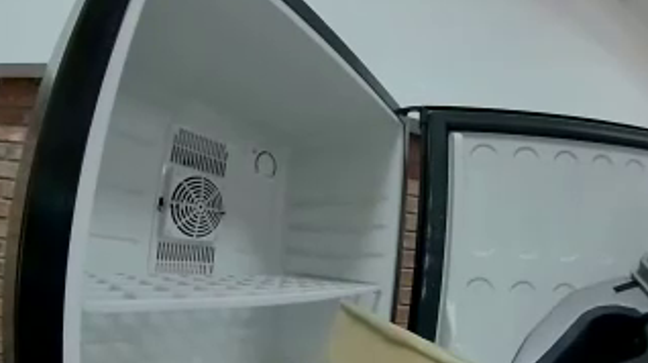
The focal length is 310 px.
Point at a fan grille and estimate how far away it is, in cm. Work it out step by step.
Location: (194, 202)
Edge pixels: (196, 176), (196, 237)
Size in the image = 237 - 176 = 61 px
Actual size ≈ 8.0 cm
Distance from the camera = focal length × actual size / size in the image = 310 × 8.0 / 61 = 40.7 cm
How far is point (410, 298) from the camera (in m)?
0.37
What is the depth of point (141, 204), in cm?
34.1
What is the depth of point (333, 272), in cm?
44.9
